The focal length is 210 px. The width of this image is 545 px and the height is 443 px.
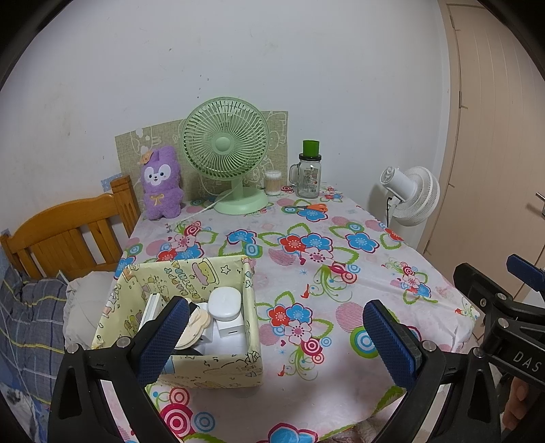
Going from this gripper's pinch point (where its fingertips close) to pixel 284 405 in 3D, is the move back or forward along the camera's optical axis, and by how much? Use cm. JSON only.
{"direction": "forward", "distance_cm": 6.4}

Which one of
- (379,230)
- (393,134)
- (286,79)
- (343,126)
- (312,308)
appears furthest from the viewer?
(393,134)

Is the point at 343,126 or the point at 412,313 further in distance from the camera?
the point at 343,126

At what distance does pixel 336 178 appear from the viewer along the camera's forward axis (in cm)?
83.4

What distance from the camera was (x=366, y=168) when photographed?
849 millimetres

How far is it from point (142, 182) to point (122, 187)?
0.278 feet

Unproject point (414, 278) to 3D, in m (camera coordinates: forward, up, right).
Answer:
(0.360, -0.084, 0.290)

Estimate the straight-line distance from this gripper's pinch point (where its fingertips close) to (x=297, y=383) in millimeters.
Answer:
177

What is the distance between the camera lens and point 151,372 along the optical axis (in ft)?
0.201

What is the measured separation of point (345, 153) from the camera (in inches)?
30.72

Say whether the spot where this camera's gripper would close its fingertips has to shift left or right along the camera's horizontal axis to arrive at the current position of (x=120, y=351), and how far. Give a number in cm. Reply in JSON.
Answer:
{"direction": "left", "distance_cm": 5.9}

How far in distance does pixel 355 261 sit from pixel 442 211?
3.677ft

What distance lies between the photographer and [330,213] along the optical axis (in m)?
0.587

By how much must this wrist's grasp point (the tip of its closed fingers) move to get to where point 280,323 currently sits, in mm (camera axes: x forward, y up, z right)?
(170, -95, 9)

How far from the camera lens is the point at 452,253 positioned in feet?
3.287

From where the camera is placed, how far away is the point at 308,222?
54.4 cm

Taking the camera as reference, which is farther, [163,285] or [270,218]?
[270,218]

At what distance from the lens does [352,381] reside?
214 millimetres

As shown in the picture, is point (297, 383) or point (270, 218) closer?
point (297, 383)

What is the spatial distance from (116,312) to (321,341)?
0.288 meters

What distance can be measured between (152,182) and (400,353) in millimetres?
658

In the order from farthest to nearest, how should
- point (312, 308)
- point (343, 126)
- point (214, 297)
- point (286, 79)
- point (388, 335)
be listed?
point (343, 126)
point (286, 79)
point (312, 308)
point (214, 297)
point (388, 335)

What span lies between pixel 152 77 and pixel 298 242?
665mm

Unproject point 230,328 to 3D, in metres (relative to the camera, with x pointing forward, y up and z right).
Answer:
(0.261, -0.122, -0.060)

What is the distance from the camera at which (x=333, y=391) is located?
0.676 feet

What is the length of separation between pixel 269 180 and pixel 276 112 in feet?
0.791

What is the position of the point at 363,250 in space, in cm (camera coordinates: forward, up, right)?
(44.1, -2.8, 20.0)
